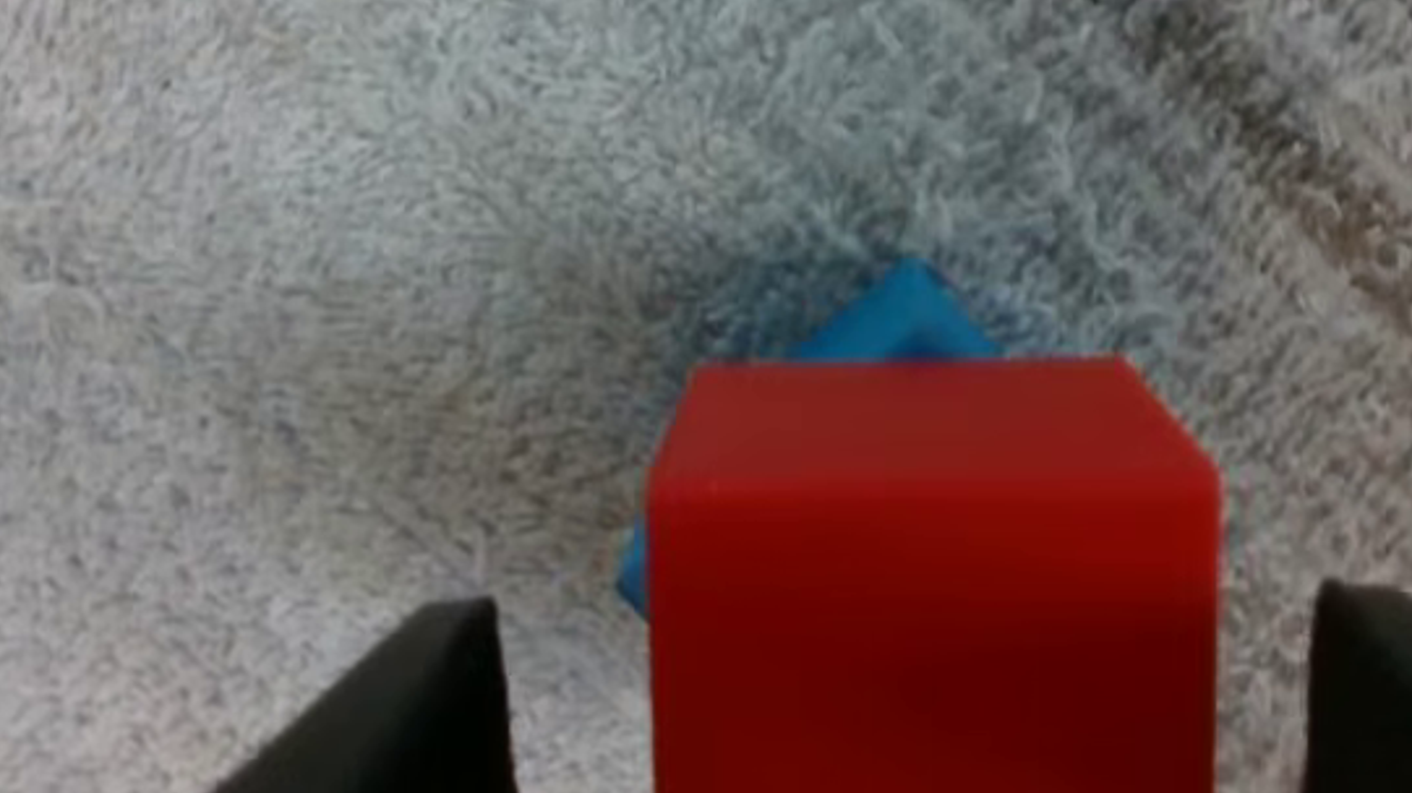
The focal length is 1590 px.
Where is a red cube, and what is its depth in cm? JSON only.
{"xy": [938, 572], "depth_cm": 9.3}
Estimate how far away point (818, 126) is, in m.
0.17
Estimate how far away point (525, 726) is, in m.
0.19
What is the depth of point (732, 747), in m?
0.10
